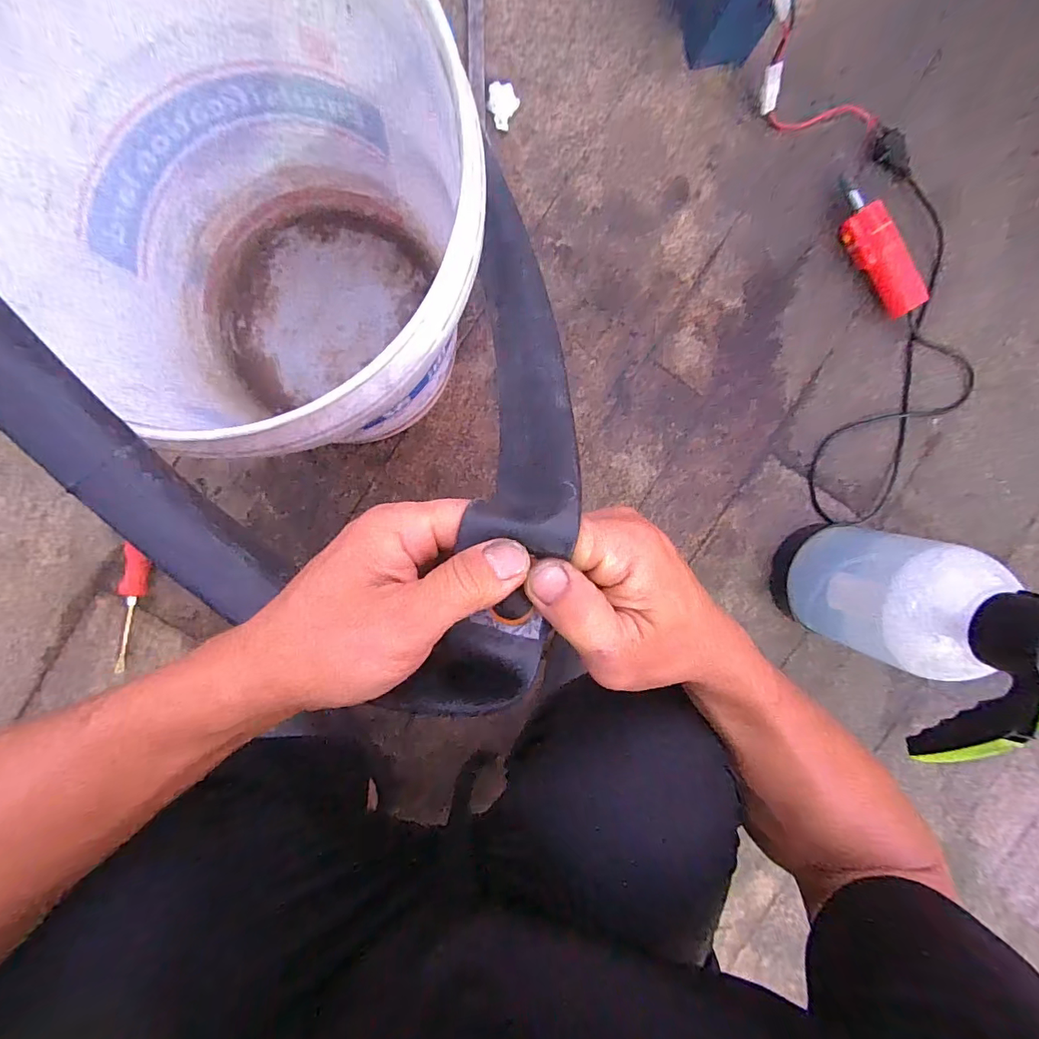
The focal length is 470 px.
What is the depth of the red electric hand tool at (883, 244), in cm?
58.1
